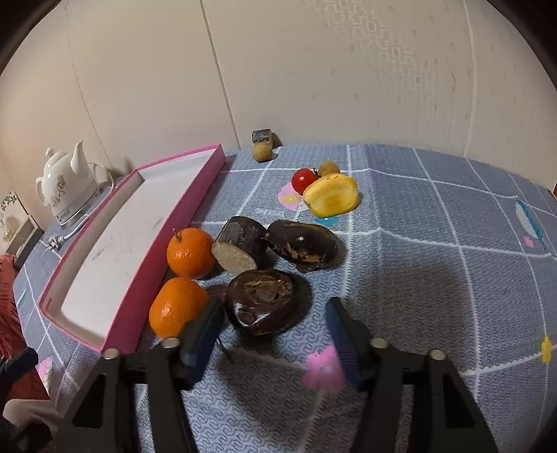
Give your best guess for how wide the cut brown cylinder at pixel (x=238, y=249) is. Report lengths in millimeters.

About 34 mm.

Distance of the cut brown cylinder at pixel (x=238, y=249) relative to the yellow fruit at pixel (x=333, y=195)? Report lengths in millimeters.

About 96 mm.

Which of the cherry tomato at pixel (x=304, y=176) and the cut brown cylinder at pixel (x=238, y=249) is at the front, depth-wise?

The cut brown cylinder.

